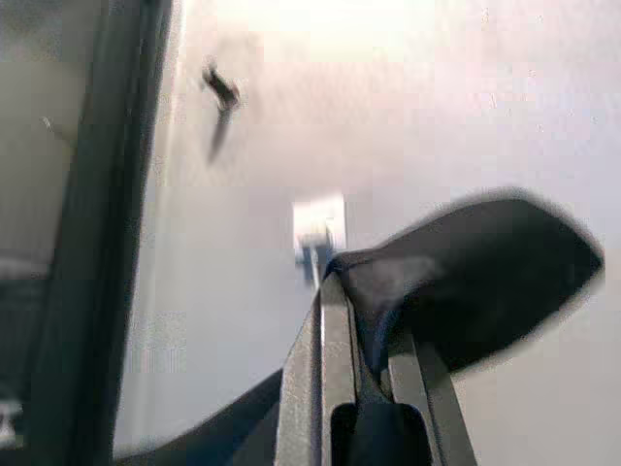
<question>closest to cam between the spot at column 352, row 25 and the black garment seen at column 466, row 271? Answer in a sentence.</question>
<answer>Measured from the camera, the closer of the spot at column 352, row 25 and the black garment seen at column 466, row 271 is the black garment seen at column 466, row 271.</answer>
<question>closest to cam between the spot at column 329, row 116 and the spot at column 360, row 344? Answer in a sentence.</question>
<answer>Measured from the camera, the closer of the spot at column 329, row 116 and the spot at column 360, row 344 is the spot at column 360, row 344.</answer>
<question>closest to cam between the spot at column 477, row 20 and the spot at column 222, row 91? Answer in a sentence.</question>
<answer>Measured from the camera, the closer of the spot at column 477, row 20 and the spot at column 222, row 91 is the spot at column 477, row 20.</answer>
